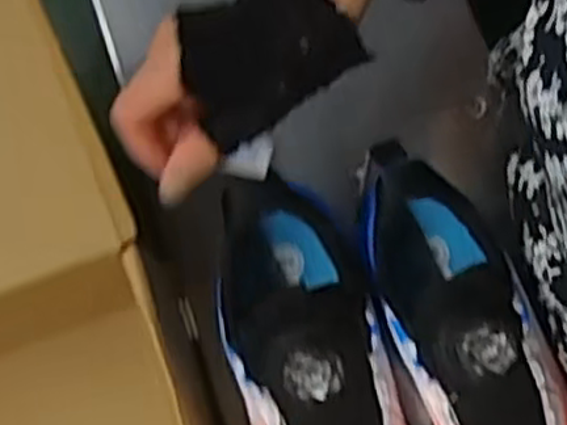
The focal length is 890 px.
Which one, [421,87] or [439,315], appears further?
[421,87]

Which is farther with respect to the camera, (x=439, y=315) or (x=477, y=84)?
(x=477, y=84)

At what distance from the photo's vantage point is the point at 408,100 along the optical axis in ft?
2.11

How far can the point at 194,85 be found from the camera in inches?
16.13

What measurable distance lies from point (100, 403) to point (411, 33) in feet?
1.05

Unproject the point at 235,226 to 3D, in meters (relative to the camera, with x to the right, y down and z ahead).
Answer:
(-0.024, 0.007, 0.483)

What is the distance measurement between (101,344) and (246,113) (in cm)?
21.6

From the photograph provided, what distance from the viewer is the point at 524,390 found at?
444 millimetres

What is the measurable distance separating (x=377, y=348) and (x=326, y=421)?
4.5 cm

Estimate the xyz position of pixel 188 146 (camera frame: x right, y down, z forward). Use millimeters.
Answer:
(-43, -32, 427)

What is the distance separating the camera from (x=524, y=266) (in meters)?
0.48

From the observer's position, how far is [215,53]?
404mm

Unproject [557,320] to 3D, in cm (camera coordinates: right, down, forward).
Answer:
(14.6, 5.7, 45.7)

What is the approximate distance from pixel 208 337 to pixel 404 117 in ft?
0.72

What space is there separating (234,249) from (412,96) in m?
0.22

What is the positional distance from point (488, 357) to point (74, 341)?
27.5cm

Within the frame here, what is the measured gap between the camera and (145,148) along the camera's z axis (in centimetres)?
43.5

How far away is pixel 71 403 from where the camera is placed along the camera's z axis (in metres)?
0.57

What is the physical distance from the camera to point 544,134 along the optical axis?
0.980ft

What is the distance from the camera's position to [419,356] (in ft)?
1.42
